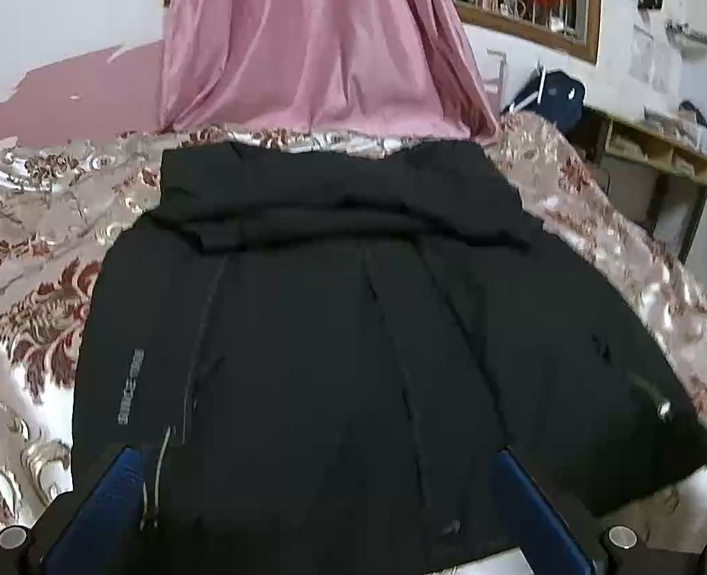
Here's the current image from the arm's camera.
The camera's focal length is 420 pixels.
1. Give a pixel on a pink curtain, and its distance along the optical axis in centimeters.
(317, 5), 97.1 cm
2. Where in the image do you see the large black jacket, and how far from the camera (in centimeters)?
(336, 344), 25.3 cm
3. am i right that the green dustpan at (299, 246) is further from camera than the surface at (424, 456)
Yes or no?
I can't see the green dustpan here.
